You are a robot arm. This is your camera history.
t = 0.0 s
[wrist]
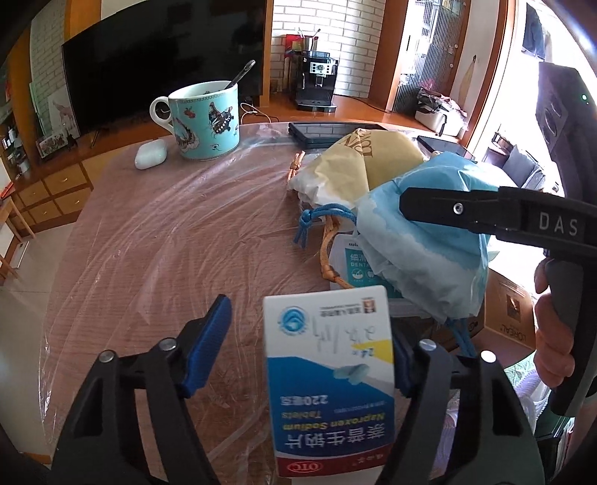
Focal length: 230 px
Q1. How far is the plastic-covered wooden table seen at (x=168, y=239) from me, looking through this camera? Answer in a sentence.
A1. In this image, the depth of the plastic-covered wooden table seen at (x=168, y=239) is roughly 0.167 m.

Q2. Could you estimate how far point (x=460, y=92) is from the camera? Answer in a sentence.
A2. From the lens, point (x=460, y=92) is about 1.100 m away.

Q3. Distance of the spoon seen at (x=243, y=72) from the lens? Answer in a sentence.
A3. From the lens, the spoon seen at (x=243, y=72) is about 0.190 m away.

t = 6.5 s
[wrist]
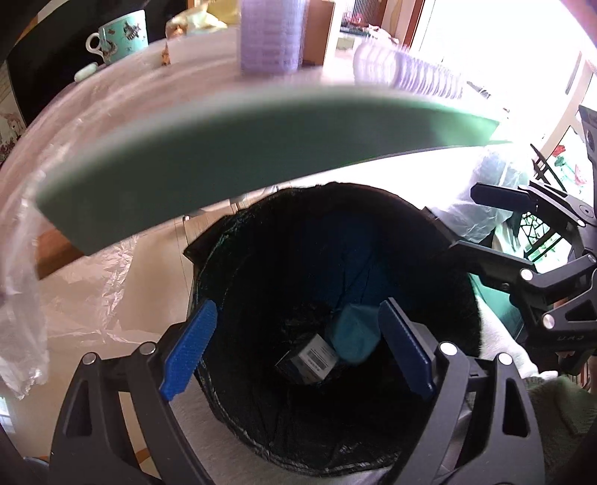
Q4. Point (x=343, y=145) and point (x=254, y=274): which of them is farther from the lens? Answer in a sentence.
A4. Of point (x=343, y=145) and point (x=254, y=274), the more remote from the camera is point (x=254, y=274).

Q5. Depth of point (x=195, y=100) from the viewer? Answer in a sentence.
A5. From the viewpoint of this photo, point (x=195, y=100) is 0.089 m away.

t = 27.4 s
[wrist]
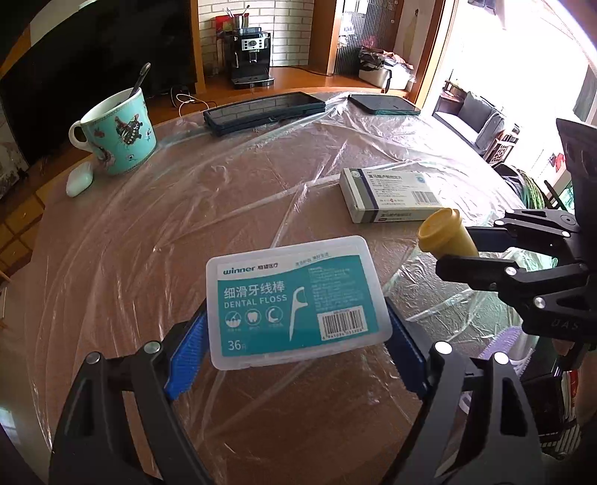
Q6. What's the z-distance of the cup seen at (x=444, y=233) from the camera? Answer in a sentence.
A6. The cup seen at (x=444, y=233) is at a depth of 0.112 m.

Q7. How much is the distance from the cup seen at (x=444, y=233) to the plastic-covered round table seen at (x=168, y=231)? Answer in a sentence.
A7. A straight line from the cup seen at (x=444, y=233) to the plastic-covered round table seen at (x=168, y=231) would be 0.195 m long.

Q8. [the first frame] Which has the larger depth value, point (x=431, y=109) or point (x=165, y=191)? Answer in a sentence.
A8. Measured from the camera, the farther of point (x=431, y=109) and point (x=165, y=191) is point (x=431, y=109).

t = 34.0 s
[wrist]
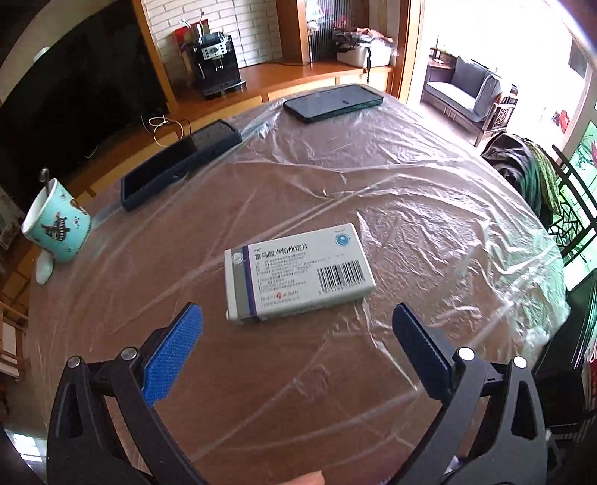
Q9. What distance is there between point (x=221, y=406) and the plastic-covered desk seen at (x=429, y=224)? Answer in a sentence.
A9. Point (x=221, y=406) and the plastic-covered desk seen at (x=429, y=224) sit about 0.214 m from each other.

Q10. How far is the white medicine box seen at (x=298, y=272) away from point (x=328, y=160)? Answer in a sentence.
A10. The white medicine box seen at (x=298, y=272) and point (x=328, y=160) are 0.129 m apart.

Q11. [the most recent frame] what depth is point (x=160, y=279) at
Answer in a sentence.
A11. Point (x=160, y=279) has a depth from the camera of 0.167 m.

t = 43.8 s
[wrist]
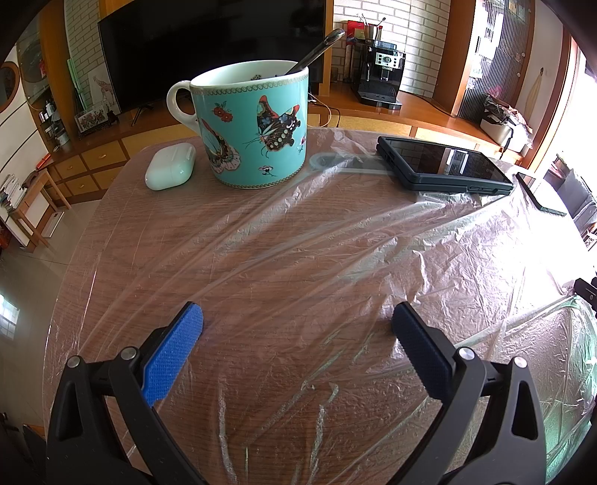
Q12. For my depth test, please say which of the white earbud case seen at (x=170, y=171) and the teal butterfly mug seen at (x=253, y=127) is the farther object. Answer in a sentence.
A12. Comparing how far the white earbud case seen at (x=170, y=171) and the teal butterfly mug seen at (x=253, y=127) are from the camera, the farther is the white earbud case.

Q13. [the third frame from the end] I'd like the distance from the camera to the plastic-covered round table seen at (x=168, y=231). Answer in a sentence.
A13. In camera coordinates, the plastic-covered round table seen at (x=168, y=231) has a depth of 0.165 m.

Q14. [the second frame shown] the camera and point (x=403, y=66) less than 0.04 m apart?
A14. No.

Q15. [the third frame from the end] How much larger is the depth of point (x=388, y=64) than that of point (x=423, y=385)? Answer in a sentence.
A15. Behind point (x=423, y=385), at a greater camera distance, sits point (x=388, y=64), by 0.978 m.

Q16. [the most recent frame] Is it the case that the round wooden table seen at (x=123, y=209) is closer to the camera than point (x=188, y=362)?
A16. No.

